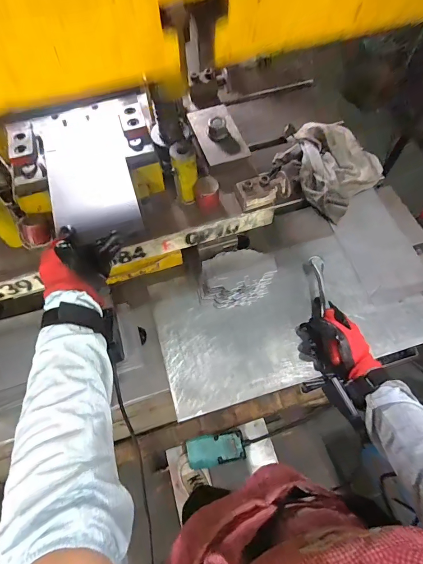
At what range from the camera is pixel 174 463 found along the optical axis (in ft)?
4.107

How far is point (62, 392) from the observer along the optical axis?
31.5 cm

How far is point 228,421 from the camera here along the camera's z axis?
1.250m

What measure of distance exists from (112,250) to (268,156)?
0.597 metres

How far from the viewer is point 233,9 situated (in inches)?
7.74

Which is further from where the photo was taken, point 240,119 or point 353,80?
point 353,80

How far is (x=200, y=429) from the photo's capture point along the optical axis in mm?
1219

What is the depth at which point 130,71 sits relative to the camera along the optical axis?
208 mm

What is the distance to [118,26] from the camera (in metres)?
0.187

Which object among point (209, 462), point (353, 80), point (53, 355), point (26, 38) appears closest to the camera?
point (26, 38)

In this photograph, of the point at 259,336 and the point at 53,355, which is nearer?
the point at 53,355

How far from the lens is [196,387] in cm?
58.3

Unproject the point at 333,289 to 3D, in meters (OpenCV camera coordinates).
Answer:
(0.231, 0.014, 0.643)

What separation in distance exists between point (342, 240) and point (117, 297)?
18.63 inches

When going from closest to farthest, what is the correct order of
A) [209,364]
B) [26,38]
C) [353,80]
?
[26,38], [209,364], [353,80]

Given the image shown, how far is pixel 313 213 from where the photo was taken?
750 millimetres

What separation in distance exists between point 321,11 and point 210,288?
0.445 m

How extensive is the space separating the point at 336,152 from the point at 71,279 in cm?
65.2

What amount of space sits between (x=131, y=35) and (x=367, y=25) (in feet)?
0.520

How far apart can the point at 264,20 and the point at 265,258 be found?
44.9 cm

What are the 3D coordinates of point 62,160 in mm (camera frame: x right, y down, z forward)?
(-237, -193, 539)

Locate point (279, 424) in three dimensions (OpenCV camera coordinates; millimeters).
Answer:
(265, 556, 1322)
